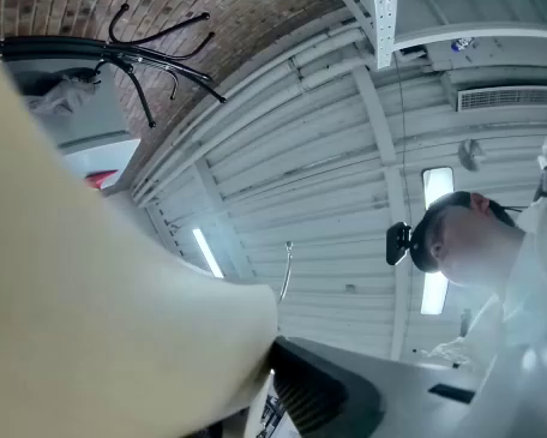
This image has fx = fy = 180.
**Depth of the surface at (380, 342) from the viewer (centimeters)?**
206.2 centimeters

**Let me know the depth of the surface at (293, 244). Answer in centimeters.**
221.7 centimeters

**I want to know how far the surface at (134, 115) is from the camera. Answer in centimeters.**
124.6 centimeters

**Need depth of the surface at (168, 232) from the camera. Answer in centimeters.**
347.8 centimeters

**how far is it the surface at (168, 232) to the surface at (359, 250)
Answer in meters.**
3.555 meters

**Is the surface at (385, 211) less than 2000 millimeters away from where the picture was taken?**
yep

